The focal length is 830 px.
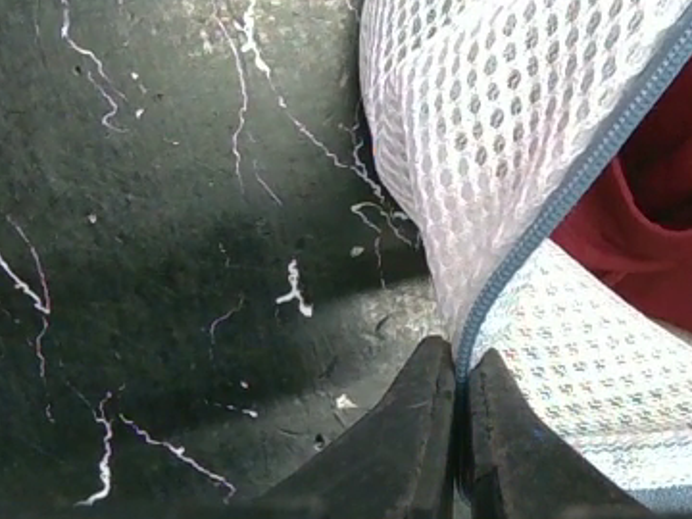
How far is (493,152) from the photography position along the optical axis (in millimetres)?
120

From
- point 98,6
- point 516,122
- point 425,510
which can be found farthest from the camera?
point 98,6

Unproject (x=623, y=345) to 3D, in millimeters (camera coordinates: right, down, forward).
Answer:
(51, 16, 146)

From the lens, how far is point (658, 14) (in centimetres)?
10.2

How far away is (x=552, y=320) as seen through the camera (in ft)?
0.478

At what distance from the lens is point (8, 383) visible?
227 millimetres

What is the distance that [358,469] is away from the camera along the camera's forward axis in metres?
0.090

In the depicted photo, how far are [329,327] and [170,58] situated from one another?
3.21 inches

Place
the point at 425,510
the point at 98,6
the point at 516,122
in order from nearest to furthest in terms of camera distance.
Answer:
the point at 425,510 → the point at 516,122 → the point at 98,6

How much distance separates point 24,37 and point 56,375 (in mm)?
85

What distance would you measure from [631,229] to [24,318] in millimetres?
153

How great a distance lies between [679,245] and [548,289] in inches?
1.77

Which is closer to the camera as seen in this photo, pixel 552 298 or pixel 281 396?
pixel 552 298

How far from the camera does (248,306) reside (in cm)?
23.0

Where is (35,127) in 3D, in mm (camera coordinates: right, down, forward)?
(-76, -33, 219)

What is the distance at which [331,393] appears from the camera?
236 mm

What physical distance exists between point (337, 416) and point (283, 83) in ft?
0.302

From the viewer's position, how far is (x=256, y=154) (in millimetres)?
225

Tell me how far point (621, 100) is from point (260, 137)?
133 millimetres

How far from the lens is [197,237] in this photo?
0.743ft

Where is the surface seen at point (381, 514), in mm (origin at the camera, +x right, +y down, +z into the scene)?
(3, 24, 77)

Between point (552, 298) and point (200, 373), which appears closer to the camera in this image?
point (552, 298)

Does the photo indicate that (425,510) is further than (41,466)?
No
